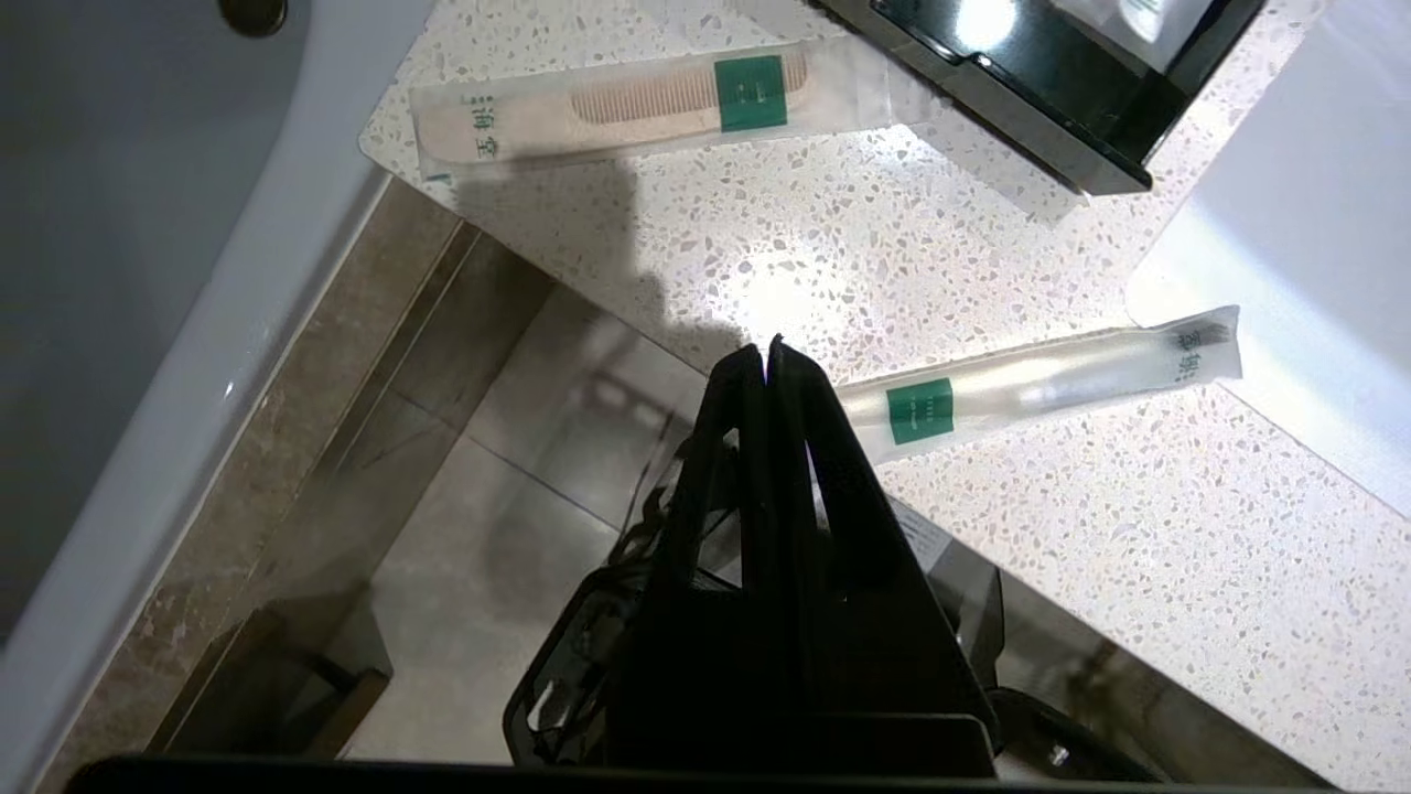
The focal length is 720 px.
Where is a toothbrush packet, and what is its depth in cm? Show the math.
Position in the image: (1036, 379)
Endpoints: (1037, 344), (1053, 414)
Apparent span = √((1053 - 1037)² + (414 - 344)²) = 72 px
Real span ≈ 3.2 cm
Distance from the camera = focal length × real span / apparent span = 720 × 3.2 / 72 = 32.0 cm
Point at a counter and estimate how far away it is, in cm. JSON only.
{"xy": [772, 254], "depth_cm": 31.3}
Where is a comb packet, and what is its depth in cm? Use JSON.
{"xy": [650, 102], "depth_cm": 29.7}
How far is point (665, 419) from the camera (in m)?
1.23
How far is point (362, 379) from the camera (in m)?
0.57
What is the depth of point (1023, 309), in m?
0.32
